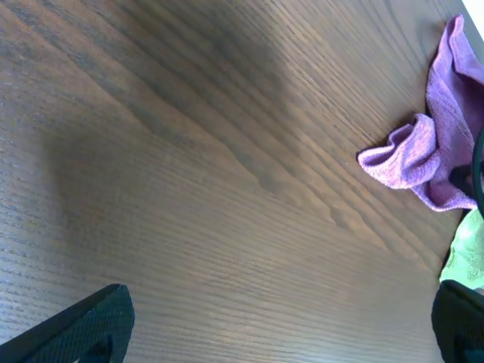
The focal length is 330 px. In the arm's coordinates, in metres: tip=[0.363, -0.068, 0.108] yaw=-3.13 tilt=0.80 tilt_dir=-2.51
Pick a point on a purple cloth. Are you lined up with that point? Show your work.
Purple cloth: pixel (430, 146)
Going straight down, the gripper lands at: (141, 235)
Gap right in the picture ≈ 0.296 m
Gap up in the picture ≈ 0.068 m
Picture right, in the arm's axes = (cos(yaw), sin(yaw)) = (cos(-3.13), sin(-3.13)) = (-1.000, -0.012)
Picture up, in the arm's axes = (-sin(yaw), cos(yaw)) = (0.012, -1.000)
Move = gap right × picture right + gap up × picture up = 0.296 × (-1.000, -0.012) + 0.068 × (0.012, -1.000) = (-0.295, -0.072) m
New position = tip + move = (0.363, -0.068) + (-0.295, -0.072) = (0.068, -0.140) m
Length of the move = √((-0.295)² + (-0.072)²) = 0.304 m
Lined up (within 0.02 m)? 0.304 ≥ 0.02, so no
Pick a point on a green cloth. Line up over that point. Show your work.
Green cloth: pixel (481, 265)
Going straight down, the gripper lands at: (141, 235)
Gap right in the picture ≈ 0.425 m
Gap up in the picture ≈ -0.083 m
Picture right, in the arm's axes = (cos(yaw), sin(yaw)) = (cos(-3.13), sin(-3.13)) = (-1.000, -0.012)
Picture up, in the arm's axes = (-sin(yaw), cos(yaw)) = (0.012, -1.000)
Move = gap right × picture right + gap up × picture up = 0.425 × (-1.000, -0.012) + (-0.083) × (0.012, -1.000) = (-0.426, 0.078) m
New position = tip + move = (0.363, -0.068) + (-0.426, 0.078) = (-0.063, 0.010) m
Length of the move = √((-0.426)² + 0.078²) = 0.433 m
Lined up before the move (within 0.02 m)? 0.433 ≥ 0.02, so no
